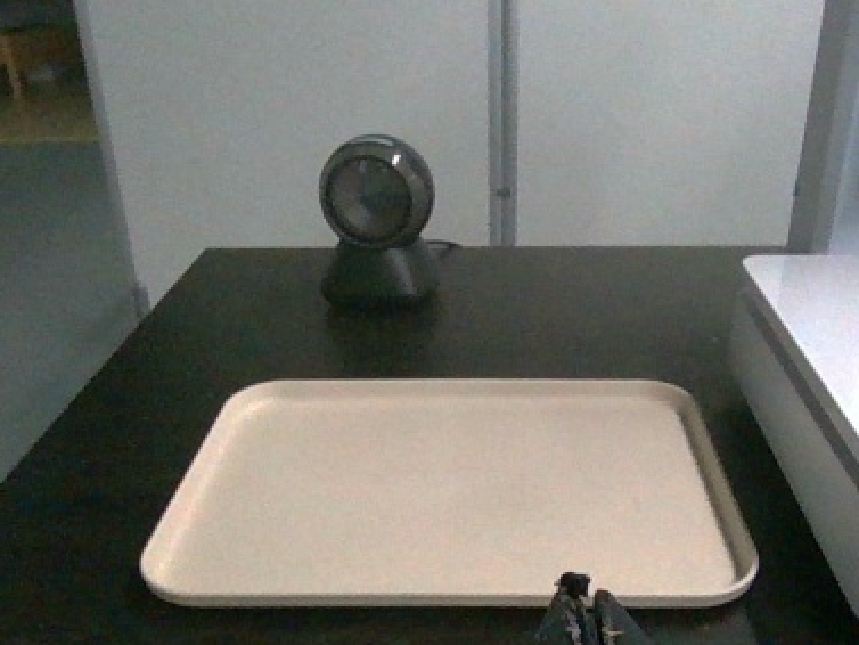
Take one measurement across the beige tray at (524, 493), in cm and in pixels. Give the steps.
Real span ≈ 30.4 cm
Opposite edges: (176, 492), (732, 494)
Span in pixels = √((732 − 176)² + (494 − 492)²) = 556 px
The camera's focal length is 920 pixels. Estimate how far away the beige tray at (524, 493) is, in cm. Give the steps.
Depth = focal length × real span / span in pixels = 920 × 30.4 / 556 = 50.3 cm
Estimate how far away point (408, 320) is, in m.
0.736
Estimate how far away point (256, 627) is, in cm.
42.2
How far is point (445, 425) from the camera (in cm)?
58.7
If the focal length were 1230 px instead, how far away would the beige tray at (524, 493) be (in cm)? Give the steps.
Depth = focal length × real span / span in pixels = 1230 × 30.4 / 556 = 67.3 cm
